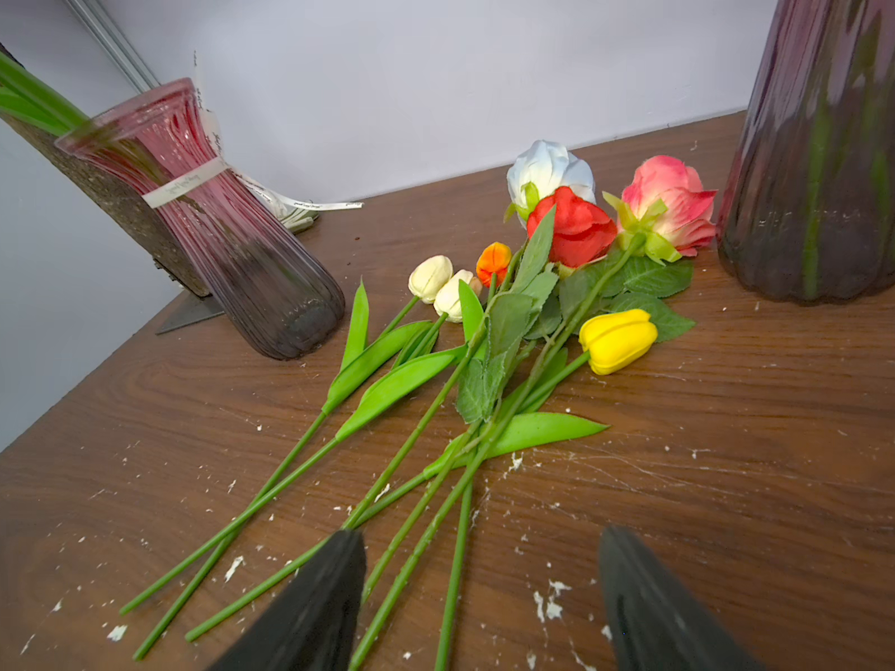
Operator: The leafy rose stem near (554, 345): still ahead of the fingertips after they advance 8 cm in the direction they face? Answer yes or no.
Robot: Yes
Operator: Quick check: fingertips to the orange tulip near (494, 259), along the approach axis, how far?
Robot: About 25.8 cm
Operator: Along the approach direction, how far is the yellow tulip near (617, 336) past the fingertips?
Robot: About 14.1 cm
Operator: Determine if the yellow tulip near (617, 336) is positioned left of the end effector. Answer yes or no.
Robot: No
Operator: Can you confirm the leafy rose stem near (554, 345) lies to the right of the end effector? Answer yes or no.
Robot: Yes
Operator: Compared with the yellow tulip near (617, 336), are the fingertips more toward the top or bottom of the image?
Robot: Bottom
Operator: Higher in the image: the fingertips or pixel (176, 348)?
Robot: Pixel (176, 348)
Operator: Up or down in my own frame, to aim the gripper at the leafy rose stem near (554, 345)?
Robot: Down
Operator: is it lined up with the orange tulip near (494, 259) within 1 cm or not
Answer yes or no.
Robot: No
